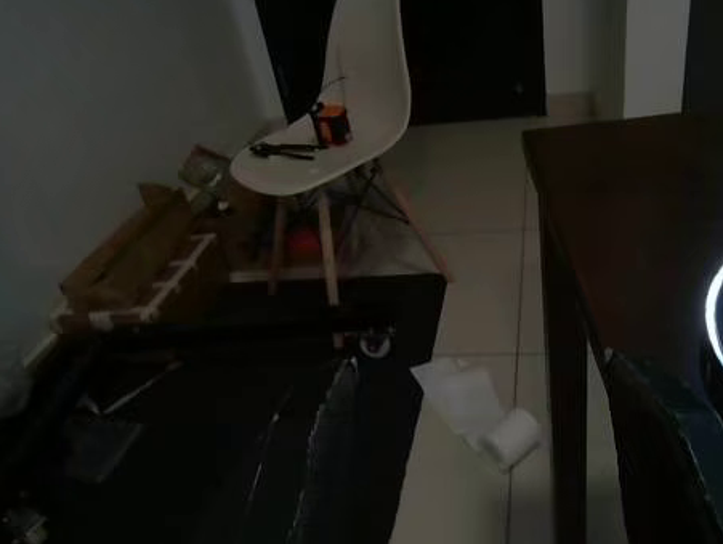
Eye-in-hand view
Tell me if pixel [488, 422] is nearer to the camera than 80 inches. Return a boolean. True
Please determine whether pixel [342, 496] is closer to the camera than pixel [505, 414]. Return a boolean. True
Order pixel [510, 454] and pixel [63, 305] by distance to the camera: which is closest? Pixel [510, 454]
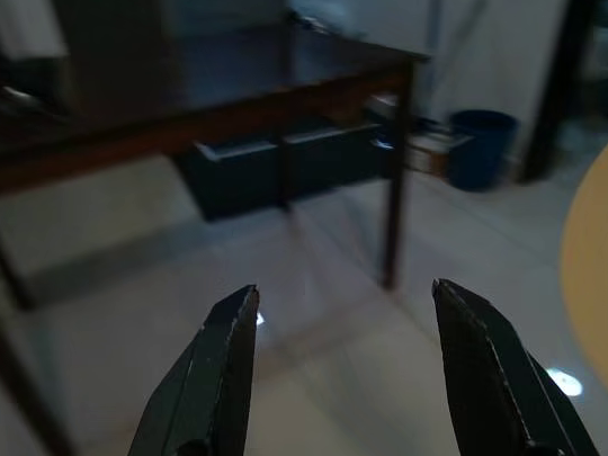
Tell me if pixel [213, 311] is nearer to the camera than 8.9 inches. Return a boolean. True
Please determine whether pixel [182, 136] is closer to the camera than pixel [476, 339]. Return a boolean. False
Order pixel [230, 315] and pixel [361, 96] by distance to the camera: which is closest? Pixel [230, 315]
